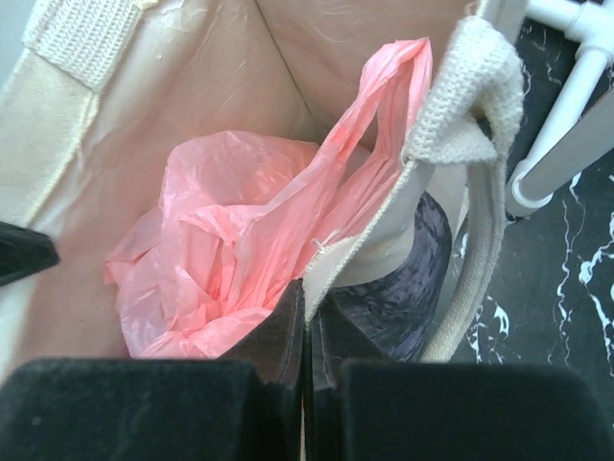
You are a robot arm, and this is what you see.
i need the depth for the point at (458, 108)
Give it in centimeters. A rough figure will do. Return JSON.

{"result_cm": 9}

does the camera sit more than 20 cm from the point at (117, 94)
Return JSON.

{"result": false}

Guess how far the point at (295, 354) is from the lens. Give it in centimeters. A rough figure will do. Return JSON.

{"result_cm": 8}

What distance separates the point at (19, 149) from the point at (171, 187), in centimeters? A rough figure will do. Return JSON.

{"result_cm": 6}

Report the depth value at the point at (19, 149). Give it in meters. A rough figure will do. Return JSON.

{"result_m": 0.15}

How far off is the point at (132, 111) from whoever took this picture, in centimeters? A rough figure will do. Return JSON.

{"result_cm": 18}

